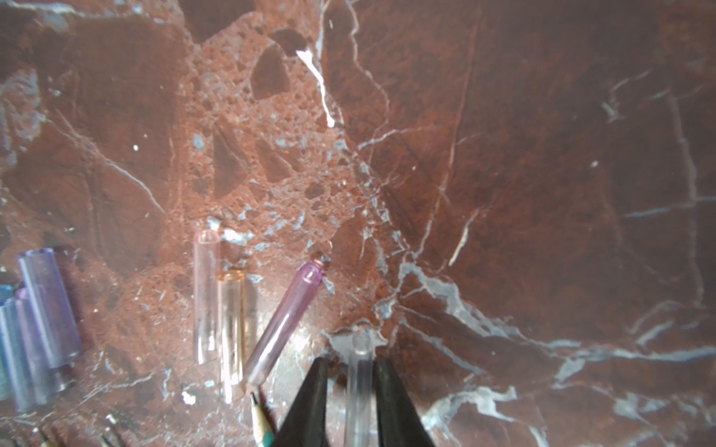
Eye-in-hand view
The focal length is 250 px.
Query: what in-plane offset gets the end effector aligned with the pencil located at x=262, y=429 in the wrist cam view
(Unit: centimetres) Roughly is fine. Return JSON. Positive means right and down.
Result: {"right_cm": -4, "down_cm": 3}
